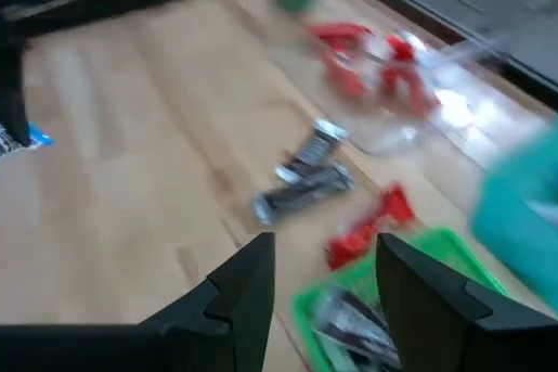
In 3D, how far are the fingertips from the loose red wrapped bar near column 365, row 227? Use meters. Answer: roughly 0.164 meters
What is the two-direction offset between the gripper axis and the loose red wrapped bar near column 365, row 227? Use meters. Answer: right: 0.038 meters, then down: 0.063 meters
